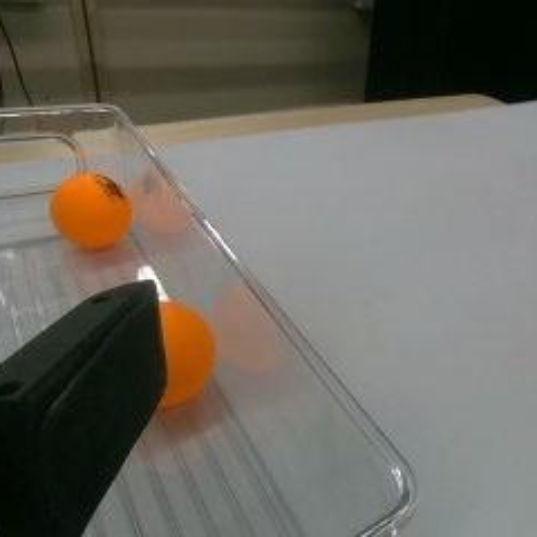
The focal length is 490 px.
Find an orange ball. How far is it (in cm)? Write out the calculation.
Position in the image: (92, 209)
Edges: (64, 237), (117, 184)
Size in the image = √((117 − 64)² + (237 − 184)²) = 75 px
Actual size ≈ 3.7 cm
Distance from the camera = focal length × actual size ÷ size in the image = 490 × 3.7 ÷ 75 = 24.2 cm
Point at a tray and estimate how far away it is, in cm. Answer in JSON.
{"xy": [267, 459], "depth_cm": 17.9}
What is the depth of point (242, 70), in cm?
148.2
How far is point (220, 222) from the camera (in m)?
0.308
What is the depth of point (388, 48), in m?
1.342
